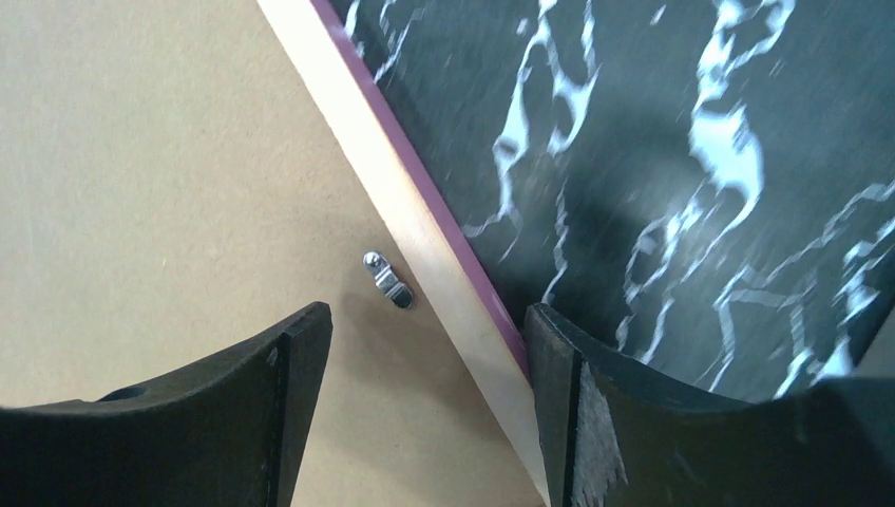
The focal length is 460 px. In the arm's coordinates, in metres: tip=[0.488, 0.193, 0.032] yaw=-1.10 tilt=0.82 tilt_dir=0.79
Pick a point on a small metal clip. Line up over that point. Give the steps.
Small metal clip: at (389, 284)
Going straight down, the gripper lands at: (430, 308)
Offset right in the image: about -0.018 m
Offset up in the image: about 0.007 m
Image right, in the arm's axes = (cos(yaw), sin(yaw)) = (cos(-1.10), sin(-1.10)) = (0.454, -0.891)
Image up, in the arm's axes = (-sin(yaw), cos(yaw)) = (0.891, 0.454)
Move = offset right * image right + offset up * image up = -0.018 * (0.454, -0.891) + 0.007 * (0.891, 0.454) = (-0.002, 0.019) m
New position = tip + move = (0.488, 0.193) + (-0.002, 0.019) = (0.486, 0.212) m
Distance to move = sqrt((-0.002)^2 + 0.019^2) = 0.019 m
Lined up before moving (within 0.02 m)? 0.019 < 0.02, so yes
